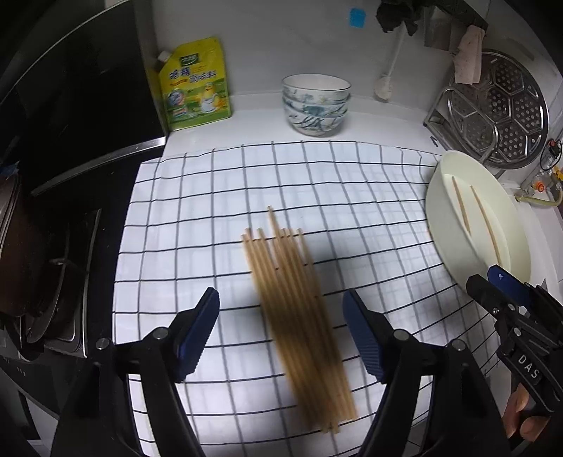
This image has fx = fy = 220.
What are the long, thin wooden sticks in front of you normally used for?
Picking up food
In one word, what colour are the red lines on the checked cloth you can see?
Black
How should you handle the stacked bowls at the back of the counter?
Gently, keeping the stack upright
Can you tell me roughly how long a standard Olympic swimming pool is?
50 metres
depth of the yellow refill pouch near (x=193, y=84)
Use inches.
12.1 in
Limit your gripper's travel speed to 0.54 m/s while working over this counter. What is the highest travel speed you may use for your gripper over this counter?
0.54 m/s
